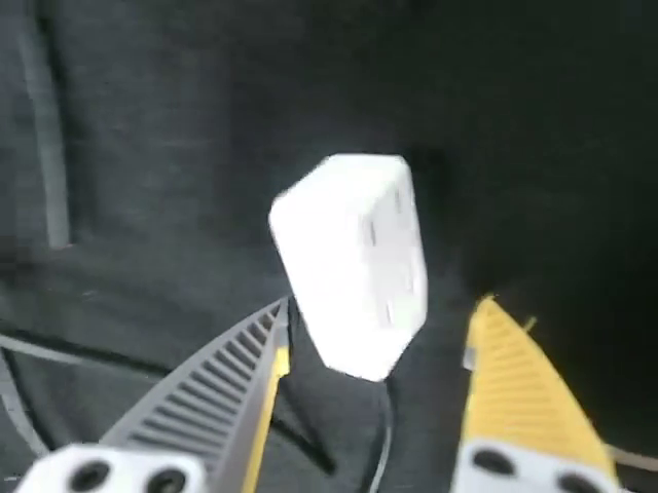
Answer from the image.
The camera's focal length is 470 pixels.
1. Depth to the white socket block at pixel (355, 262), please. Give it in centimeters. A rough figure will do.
10 cm.
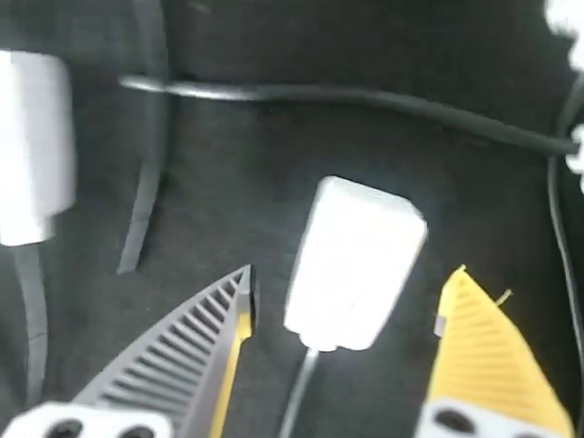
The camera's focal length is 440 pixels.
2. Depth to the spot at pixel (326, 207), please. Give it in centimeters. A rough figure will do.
13 cm.
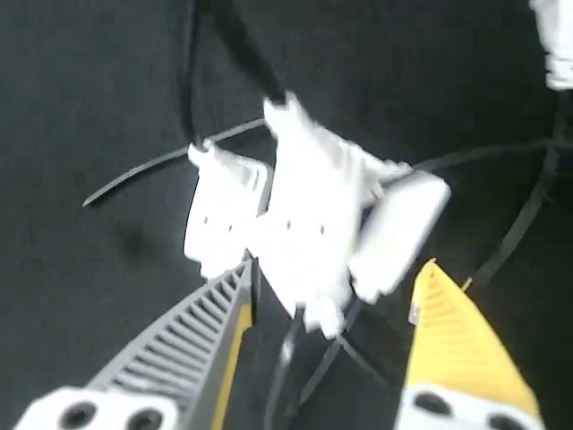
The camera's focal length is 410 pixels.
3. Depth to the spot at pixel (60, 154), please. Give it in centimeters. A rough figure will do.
22 cm.
